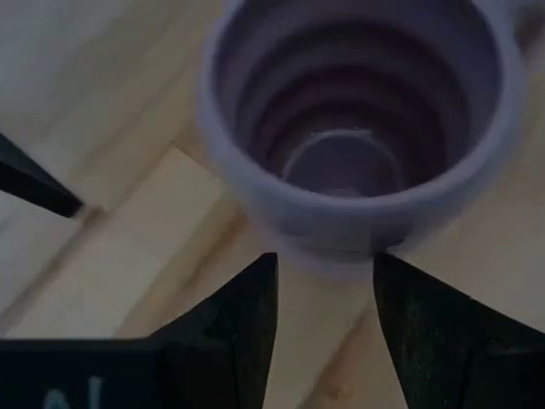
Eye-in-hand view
Under 400mm from the camera, pixel [144, 275]?
Options: Yes | No
Yes

distance from pixel [317, 101] to pixel [42, 128]?
Options: 181mm | 427mm | 278mm | 657mm
181mm

what is distance of pixel [317, 101] to the camera
Options: 74mm | 134mm
134mm

I want to know how far pixel [144, 333] is from the camera.
Options: 67mm | 112mm | 186mm
186mm

In three-dimensional space, how far apart are pixel [144, 333] and pixel [223, 245]?
Options: 57mm | 29mm | 15mm
57mm

Can you tell if pixel [234, 80] is closer to the camera than pixel [42, 128]?
Options: No | Yes
Yes

